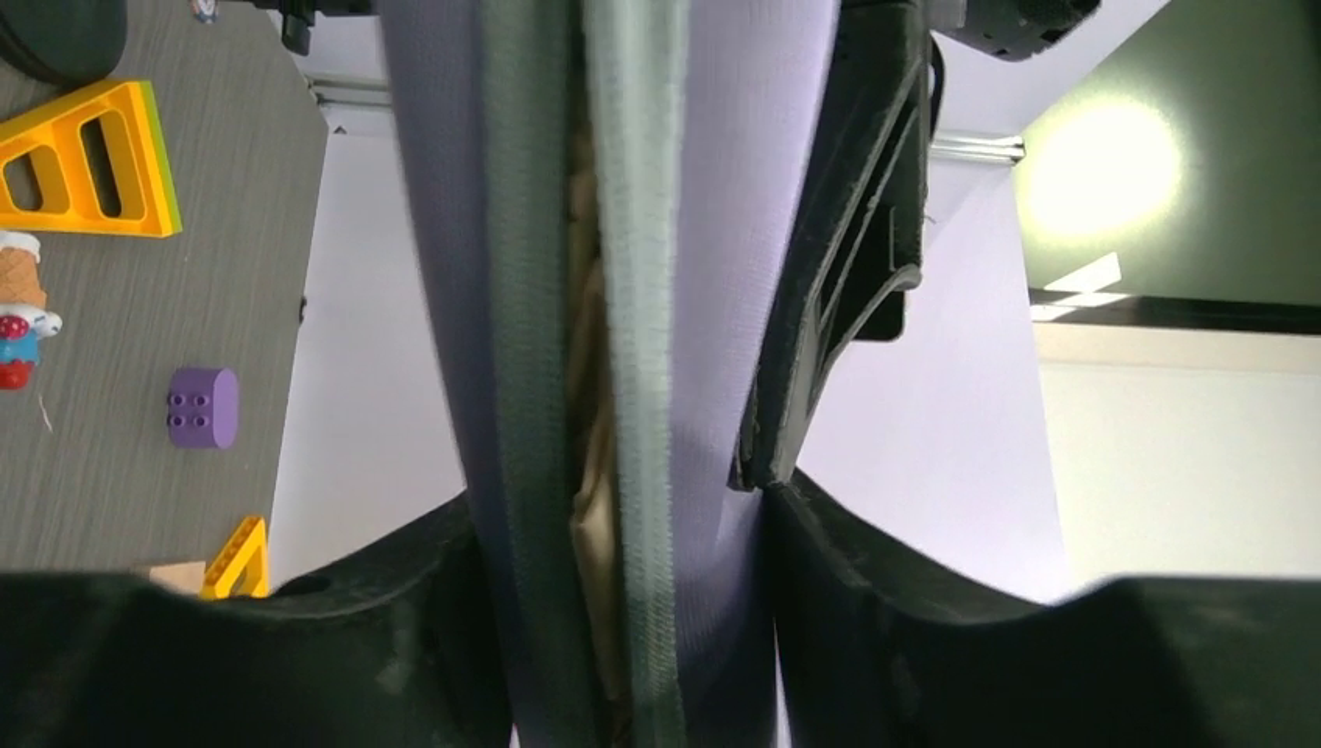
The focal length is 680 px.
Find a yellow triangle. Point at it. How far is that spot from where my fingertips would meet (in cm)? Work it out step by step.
Where the fingertips would meet: pixel (650, 452), depth ~ 14.9 cm
Yellow triangle: pixel (117, 102), depth ~ 40.4 cm
Ahead = object depth - fingertip depth = 40.4 - 14.9 = 25.5 cm
Right of the fingertips ~ -32.8 cm
Down from the fingertips ~ -18.3 cm
Distance = sqrt(ahead**2 + right**2 + down**2) = sqrt(25.5**2 + (-32.8)**2 + (-18.3)**2) = 45.4 cm
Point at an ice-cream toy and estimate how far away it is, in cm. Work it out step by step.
Pixel: (30, 323)
Edge pixels: (31, 236), (31, 374)
Span in the image = 374 - 236 = 138 px
Real span ~ 7.2 cm
Distance from the camera = focal length * real span / span in the image = 680 * 7.2 / 138 = 35.5 cm
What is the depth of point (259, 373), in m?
0.653
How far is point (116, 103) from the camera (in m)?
0.404
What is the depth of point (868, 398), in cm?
83.2
